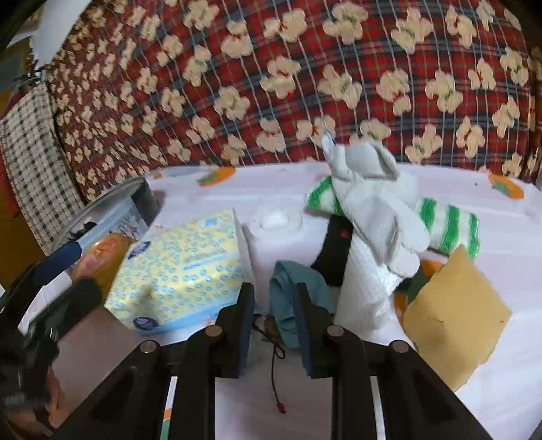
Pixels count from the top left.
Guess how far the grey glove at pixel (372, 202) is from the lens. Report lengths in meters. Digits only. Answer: 0.158
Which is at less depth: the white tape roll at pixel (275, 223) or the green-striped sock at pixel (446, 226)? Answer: green-striped sock
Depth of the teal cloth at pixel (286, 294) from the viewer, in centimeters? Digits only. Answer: 15.8
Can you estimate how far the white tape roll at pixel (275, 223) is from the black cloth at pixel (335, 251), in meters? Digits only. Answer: 0.100
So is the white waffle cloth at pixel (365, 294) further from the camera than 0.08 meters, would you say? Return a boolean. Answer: True
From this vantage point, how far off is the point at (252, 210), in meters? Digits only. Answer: 0.310
